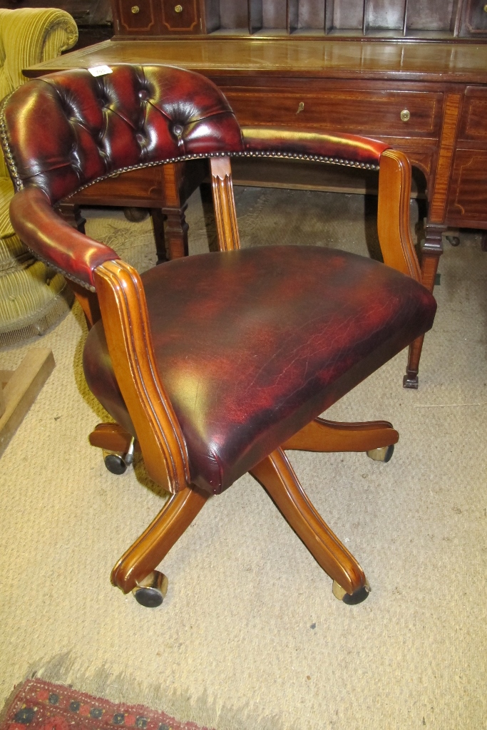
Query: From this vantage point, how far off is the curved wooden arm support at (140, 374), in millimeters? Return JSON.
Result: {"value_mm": 1175}
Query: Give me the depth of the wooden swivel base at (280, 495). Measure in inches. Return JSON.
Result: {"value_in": 59.3}
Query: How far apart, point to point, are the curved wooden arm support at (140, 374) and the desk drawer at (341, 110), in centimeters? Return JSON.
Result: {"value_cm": 77.4}
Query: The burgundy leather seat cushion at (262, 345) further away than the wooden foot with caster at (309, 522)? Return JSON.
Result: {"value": false}
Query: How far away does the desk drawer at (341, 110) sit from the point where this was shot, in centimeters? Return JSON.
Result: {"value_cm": 169.1}
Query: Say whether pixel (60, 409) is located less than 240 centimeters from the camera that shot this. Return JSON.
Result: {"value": true}
